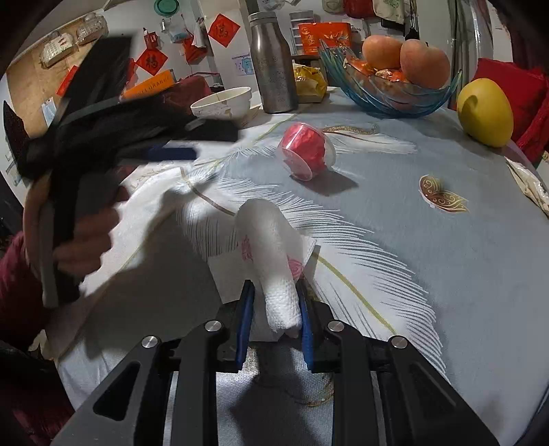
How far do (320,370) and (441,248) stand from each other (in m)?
0.13

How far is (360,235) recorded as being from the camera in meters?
0.14

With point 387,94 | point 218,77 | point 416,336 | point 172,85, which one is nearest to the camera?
point 416,336

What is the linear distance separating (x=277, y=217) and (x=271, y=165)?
9.5 cm

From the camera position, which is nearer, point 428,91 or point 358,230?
point 358,230

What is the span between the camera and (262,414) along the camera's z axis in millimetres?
82

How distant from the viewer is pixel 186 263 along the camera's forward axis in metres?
0.15

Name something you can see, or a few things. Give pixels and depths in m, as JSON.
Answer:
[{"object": "feather-print tablecloth", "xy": [428, 240], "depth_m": 0.128}, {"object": "folded paper napkin", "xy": [270, 260], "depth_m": 0.119}]

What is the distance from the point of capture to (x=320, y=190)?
0.579 feet

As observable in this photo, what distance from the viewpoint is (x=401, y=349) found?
60 mm

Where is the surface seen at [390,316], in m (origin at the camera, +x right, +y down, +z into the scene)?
(0.067, 0.049, 0.104)

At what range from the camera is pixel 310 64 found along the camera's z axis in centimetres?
141.2

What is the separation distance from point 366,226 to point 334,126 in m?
0.17

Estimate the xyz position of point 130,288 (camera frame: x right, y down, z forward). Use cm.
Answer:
(-12.6, 4.7, 14.6)

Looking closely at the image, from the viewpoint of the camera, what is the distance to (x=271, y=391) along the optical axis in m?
0.09

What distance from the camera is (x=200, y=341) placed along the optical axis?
6.8cm

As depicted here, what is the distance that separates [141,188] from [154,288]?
181 mm
